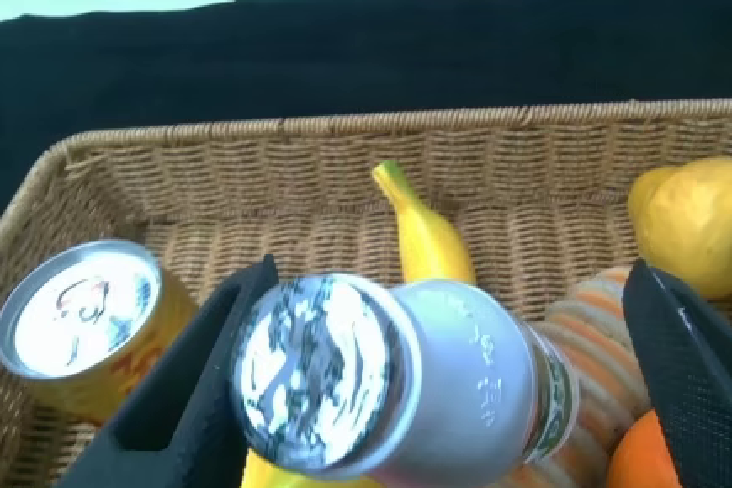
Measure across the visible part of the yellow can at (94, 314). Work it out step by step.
Actual size ≈ 6.1 cm
Endpoints: (32, 389), (147, 251)
Size in the image = √((147 − 32)² + (389 − 251)²) = 180 px
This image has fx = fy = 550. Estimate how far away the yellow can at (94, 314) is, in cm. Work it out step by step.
Distance = focal length × actual size ÷ size in the image = 550 × 6.1 ÷ 180 = 18.6 cm
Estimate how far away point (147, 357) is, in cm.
19.4
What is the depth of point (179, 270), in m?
0.331
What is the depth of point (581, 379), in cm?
21.7
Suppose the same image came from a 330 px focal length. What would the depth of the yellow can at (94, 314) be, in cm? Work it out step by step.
Distance = focal length × actual size ÷ size in the image = 330 × 6.1 ÷ 180 = 11.2 cm
